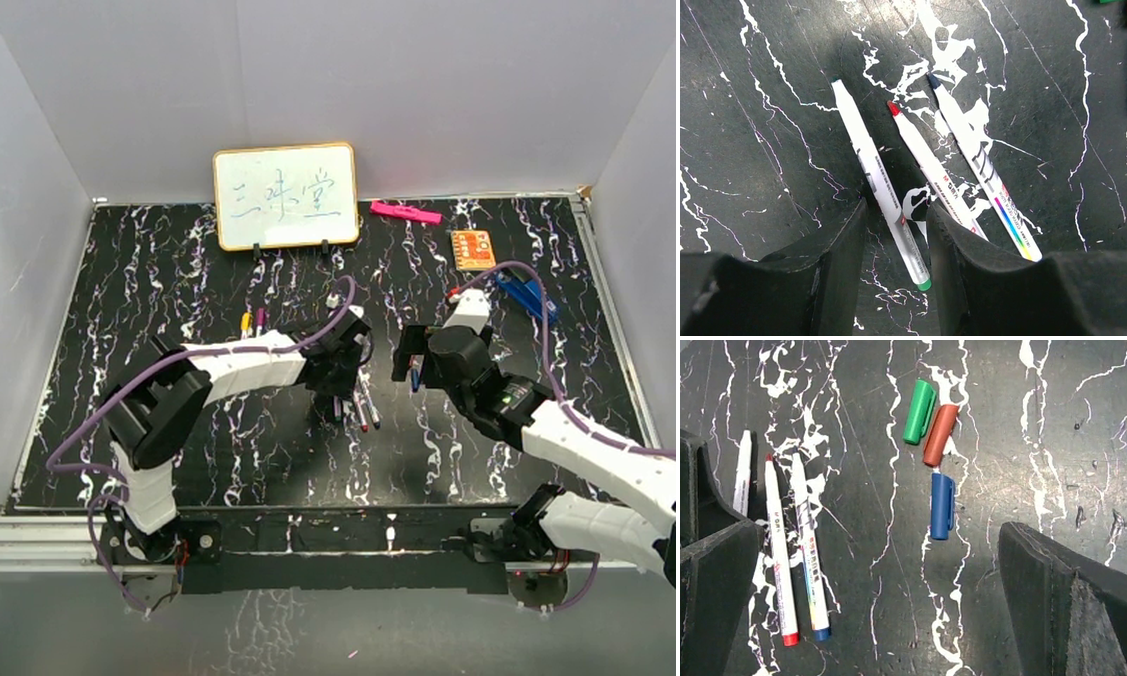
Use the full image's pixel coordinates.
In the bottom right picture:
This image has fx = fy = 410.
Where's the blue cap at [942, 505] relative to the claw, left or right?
right
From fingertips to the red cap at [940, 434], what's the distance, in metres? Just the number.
0.130
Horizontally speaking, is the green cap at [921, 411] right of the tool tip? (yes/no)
Yes.
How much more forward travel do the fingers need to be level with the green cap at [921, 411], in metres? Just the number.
0.127
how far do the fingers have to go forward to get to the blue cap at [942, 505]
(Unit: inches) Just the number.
2.8
